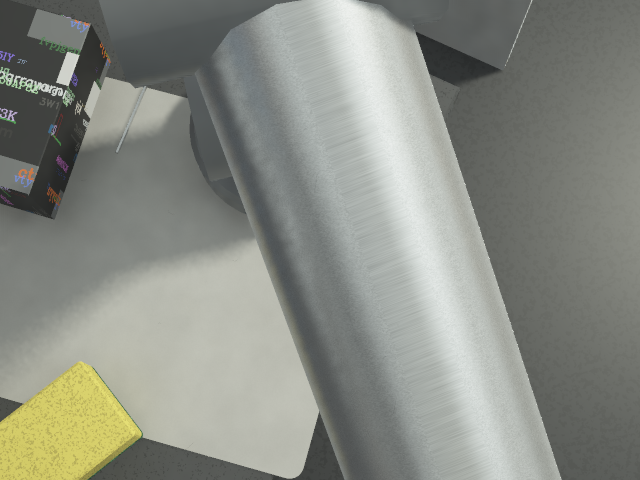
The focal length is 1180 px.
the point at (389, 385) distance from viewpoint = 392 millimeters
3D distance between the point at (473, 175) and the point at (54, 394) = 808 millimeters
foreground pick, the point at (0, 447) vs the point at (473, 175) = the point at (0, 447)
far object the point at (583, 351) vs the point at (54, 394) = the point at (583, 351)
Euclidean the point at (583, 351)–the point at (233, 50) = 1157 millimeters
